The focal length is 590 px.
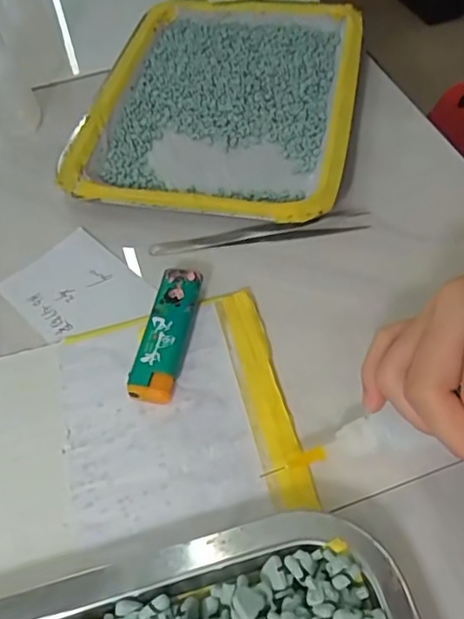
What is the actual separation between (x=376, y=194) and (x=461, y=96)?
0.67m

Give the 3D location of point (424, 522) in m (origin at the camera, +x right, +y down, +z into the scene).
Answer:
(0.084, 0.093, 0.262)

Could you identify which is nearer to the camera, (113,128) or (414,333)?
(414,333)

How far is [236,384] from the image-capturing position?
1.009 ft

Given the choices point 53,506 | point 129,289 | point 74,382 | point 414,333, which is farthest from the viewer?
point 129,289

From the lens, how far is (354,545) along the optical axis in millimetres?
241

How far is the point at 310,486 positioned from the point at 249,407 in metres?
0.05

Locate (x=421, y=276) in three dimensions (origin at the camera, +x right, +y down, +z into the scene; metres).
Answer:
(0.111, -0.020, 0.343)

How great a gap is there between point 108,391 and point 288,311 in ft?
0.35

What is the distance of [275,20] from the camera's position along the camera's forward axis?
51.5cm

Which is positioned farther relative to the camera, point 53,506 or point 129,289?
point 129,289

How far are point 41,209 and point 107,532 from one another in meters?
0.25

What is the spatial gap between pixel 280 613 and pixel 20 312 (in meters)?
0.22

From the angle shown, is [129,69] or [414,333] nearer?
[414,333]

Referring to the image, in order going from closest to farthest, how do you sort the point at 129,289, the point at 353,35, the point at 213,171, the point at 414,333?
the point at 414,333, the point at 129,289, the point at 213,171, the point at 353,35

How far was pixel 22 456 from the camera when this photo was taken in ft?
0.98

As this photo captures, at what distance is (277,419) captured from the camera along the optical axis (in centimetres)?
29.5

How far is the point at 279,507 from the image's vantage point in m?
0.27

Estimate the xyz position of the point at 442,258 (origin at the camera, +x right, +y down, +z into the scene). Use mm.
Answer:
(125, -30, 347)

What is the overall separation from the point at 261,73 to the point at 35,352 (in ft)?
0.93

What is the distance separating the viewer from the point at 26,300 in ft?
1.18

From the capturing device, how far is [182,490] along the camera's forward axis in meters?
0.28

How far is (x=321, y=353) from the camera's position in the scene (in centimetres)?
31.9
